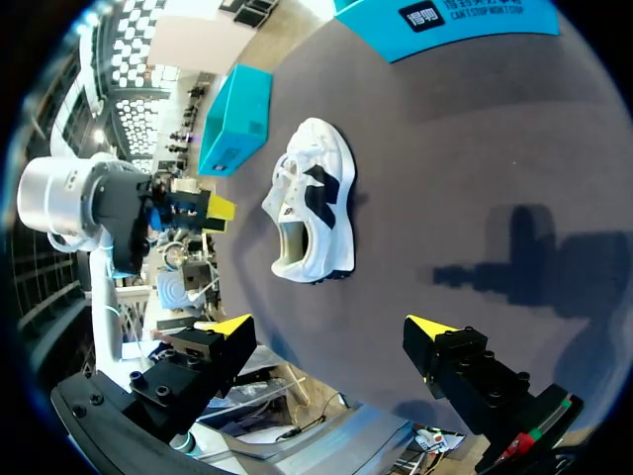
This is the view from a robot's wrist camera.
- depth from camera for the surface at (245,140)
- About 20.0 in.
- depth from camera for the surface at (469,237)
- About 8.4 in.
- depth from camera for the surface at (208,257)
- About 116.5 in.
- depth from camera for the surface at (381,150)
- About 11.5 in.
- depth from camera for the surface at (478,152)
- About 7.6 in.
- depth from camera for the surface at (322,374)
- About 16.4 in.
